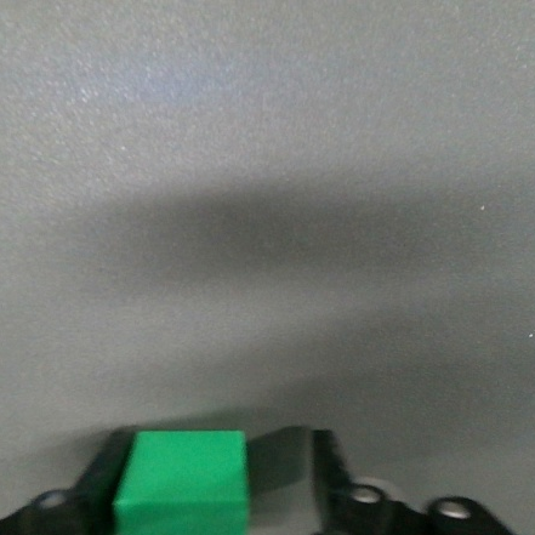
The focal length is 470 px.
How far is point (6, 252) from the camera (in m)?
0.13
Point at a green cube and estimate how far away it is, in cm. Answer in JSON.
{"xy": [181, 500], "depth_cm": 11.7}
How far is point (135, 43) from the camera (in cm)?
12.0
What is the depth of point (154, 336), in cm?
14.1
